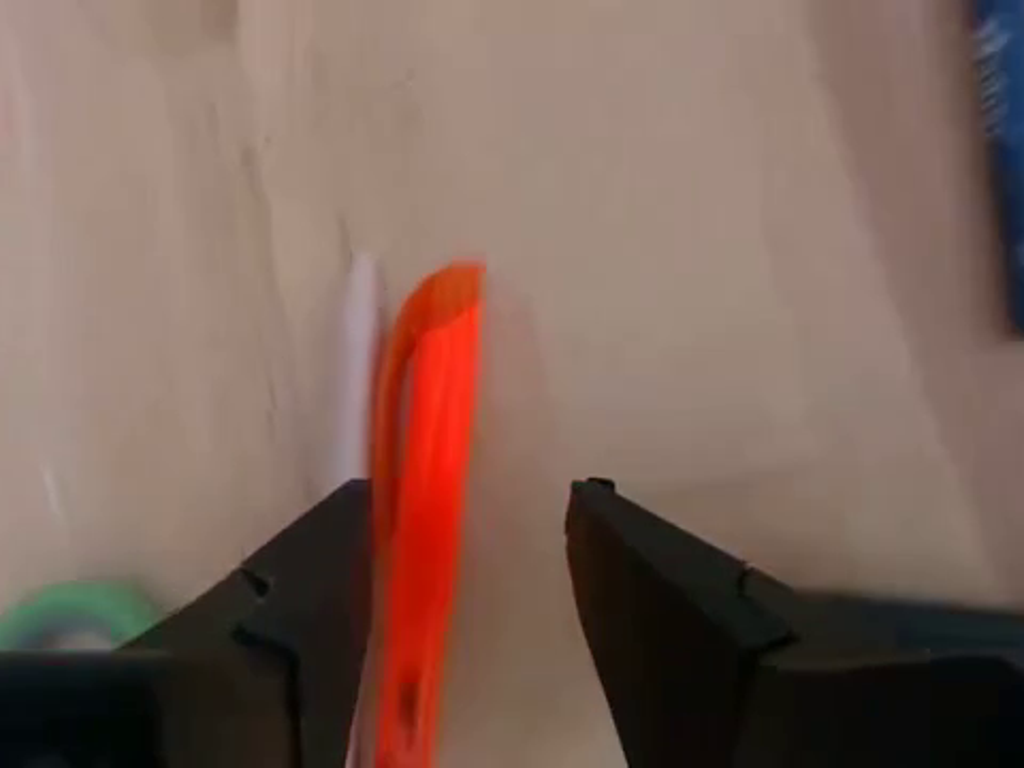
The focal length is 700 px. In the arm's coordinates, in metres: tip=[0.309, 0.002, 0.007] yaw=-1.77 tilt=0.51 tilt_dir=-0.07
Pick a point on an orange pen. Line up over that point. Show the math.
Orange pen: at (423, 513)
Where the gripper would land: (477, 506)
Error right in the picture ≈ -0.009 m
Error up in the picture ≈ -0.001 m
Picture right, in the arm's axes = (cos(yaw), sin(yaw)) = (cos(-1.77), sin(-1.77)) = (-0.198, -0.980)
Picture up, in the arm's axes = (-sin(yaw), cos(yaw)) = (0.980, -0.198)
Move = error right × picture right + error up × picture up = -0.009 × (-0.198, -0.980) + (-0.001) × (0.980, -0.198) = (0.001, 0.009) m
New position = tip + move = (0.309, 0.002) + (0.001, 0.009) = (0.310, 0.011) m
Length of the move = √(0.001² + 0.009²) = 0.009 m
Lined up before moving (within 0.02 m)? 0.009 < 0.02, so yes
